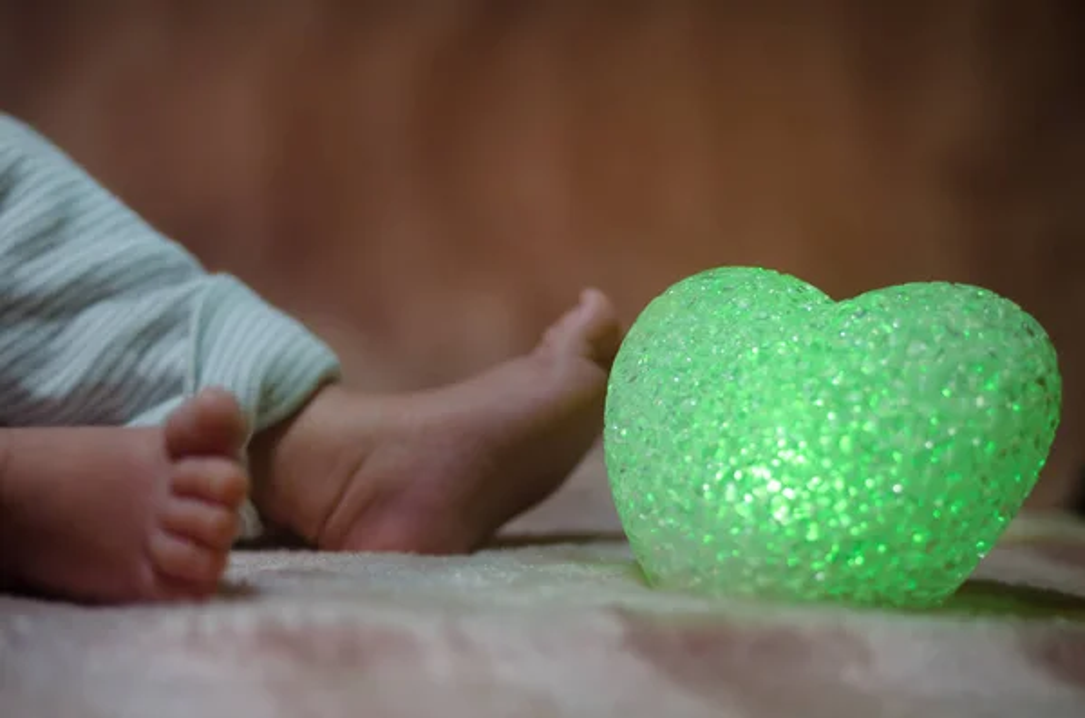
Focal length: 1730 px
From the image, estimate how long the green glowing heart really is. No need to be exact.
I make the green glowing heart about 10 cm.

